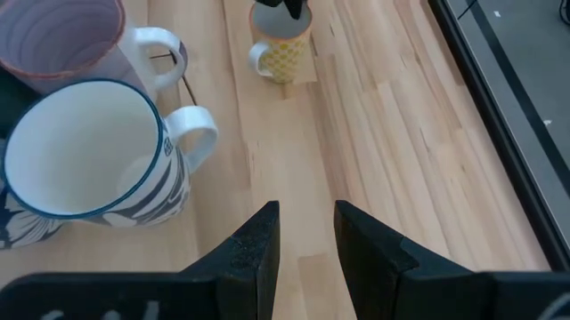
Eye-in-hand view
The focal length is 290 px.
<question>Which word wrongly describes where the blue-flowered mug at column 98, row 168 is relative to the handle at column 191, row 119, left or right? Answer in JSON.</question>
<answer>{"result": "right"}</answer>
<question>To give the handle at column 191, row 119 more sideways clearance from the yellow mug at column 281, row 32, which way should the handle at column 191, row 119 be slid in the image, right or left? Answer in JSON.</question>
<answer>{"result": "left"}</answer>
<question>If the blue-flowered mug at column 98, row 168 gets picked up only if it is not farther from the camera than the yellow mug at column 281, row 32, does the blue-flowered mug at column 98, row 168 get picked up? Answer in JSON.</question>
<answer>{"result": "yes"}</answer>
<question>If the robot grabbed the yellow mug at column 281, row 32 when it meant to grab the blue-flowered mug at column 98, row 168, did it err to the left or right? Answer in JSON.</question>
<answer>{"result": "right"}</answer>
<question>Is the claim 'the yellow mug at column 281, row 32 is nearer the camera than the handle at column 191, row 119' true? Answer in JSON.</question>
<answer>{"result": "no"}</answer>
